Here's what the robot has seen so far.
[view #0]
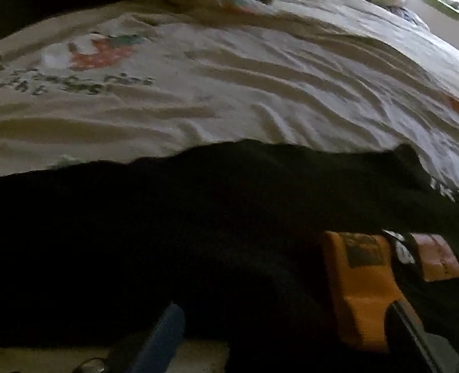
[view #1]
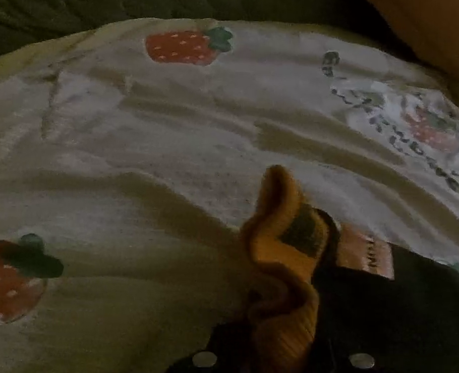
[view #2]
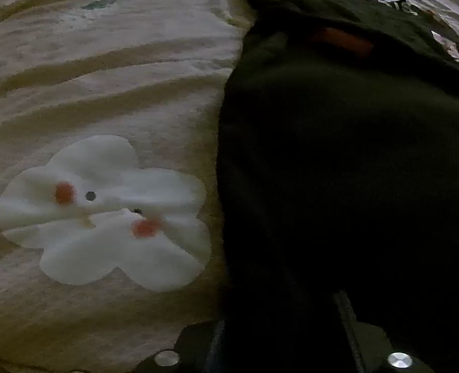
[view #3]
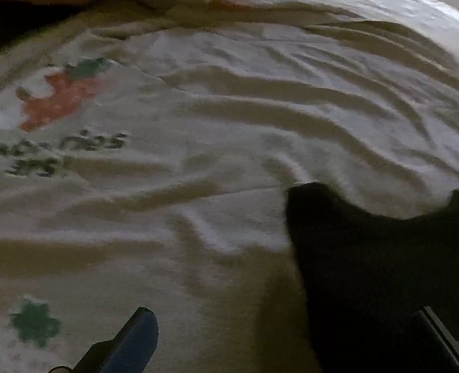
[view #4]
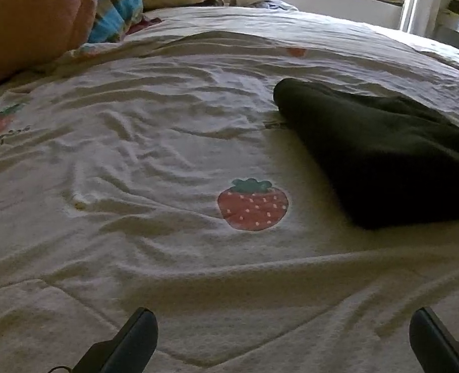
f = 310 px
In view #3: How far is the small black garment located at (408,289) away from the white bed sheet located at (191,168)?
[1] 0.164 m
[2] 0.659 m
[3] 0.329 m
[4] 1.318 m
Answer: 1
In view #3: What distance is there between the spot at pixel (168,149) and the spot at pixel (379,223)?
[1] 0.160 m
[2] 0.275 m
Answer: 1
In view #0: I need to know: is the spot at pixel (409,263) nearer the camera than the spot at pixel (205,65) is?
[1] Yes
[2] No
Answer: 1
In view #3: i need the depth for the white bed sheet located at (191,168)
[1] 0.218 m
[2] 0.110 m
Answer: 1
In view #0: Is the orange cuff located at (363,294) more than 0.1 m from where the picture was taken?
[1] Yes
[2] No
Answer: 1
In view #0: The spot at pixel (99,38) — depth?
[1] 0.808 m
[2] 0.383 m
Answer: 2
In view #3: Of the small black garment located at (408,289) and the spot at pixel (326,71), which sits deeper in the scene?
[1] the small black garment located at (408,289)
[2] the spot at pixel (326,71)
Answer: 2
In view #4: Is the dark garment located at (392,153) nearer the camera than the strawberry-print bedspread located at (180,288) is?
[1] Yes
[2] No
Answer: 2
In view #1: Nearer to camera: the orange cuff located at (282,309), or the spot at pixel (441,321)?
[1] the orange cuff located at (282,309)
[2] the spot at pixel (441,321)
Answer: 1
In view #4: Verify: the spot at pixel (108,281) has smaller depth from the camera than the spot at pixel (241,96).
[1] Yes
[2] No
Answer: 1
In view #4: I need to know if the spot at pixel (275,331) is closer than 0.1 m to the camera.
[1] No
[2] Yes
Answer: 1
